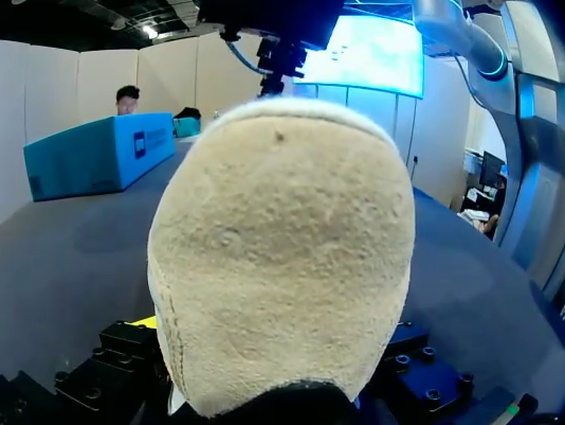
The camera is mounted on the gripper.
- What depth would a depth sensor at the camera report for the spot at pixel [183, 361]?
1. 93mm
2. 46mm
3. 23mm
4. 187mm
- 2
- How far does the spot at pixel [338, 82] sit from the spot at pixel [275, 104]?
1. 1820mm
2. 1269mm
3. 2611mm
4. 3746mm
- 1
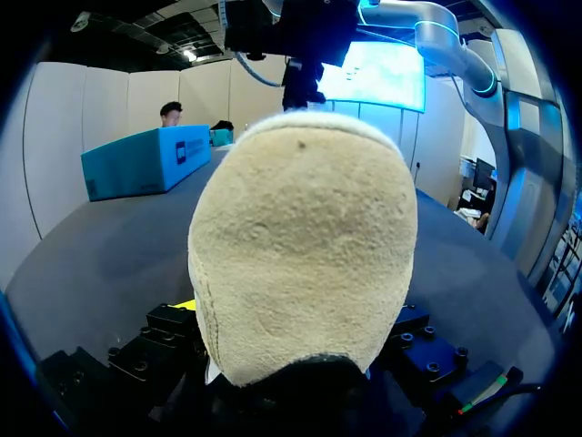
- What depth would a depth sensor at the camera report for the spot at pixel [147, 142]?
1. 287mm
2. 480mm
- 1
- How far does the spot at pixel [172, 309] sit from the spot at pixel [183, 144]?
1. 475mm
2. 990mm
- 1
